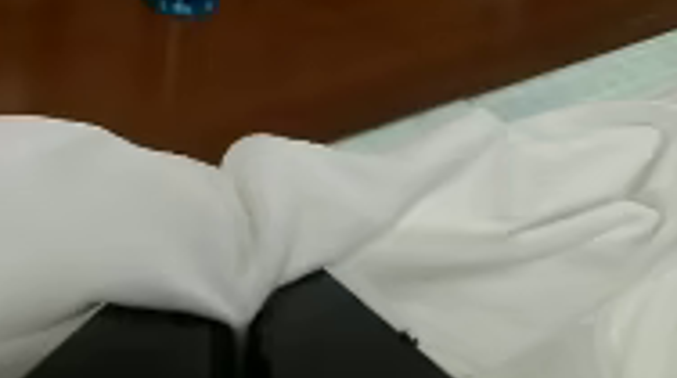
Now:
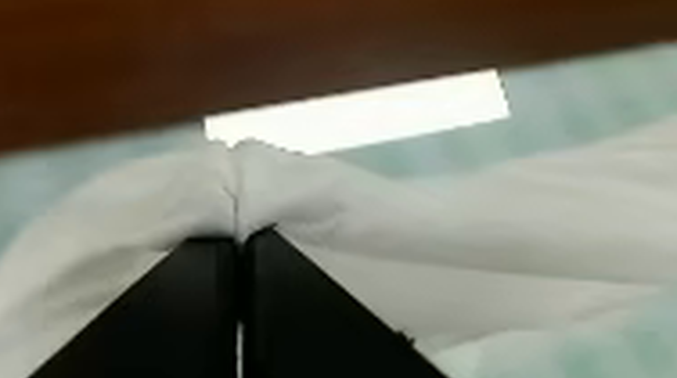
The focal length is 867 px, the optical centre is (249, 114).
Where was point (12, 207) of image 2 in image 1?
out of view
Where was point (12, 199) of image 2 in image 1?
out of view
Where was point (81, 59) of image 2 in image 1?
out of view
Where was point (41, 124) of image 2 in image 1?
out of view
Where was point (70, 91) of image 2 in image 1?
out of view
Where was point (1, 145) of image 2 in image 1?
out of view
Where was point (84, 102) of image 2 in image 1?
out of view
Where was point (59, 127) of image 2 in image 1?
out of view
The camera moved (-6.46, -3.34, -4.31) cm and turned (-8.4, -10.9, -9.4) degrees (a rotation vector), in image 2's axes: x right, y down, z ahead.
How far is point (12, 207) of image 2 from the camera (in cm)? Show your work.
In image 1: out of view, so can't triangulate
Estimated depth ~ 76.6 cm
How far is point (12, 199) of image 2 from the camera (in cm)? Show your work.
In image 1: out of view, so can't triangulate
Estimated depth ~ 77.1 cm
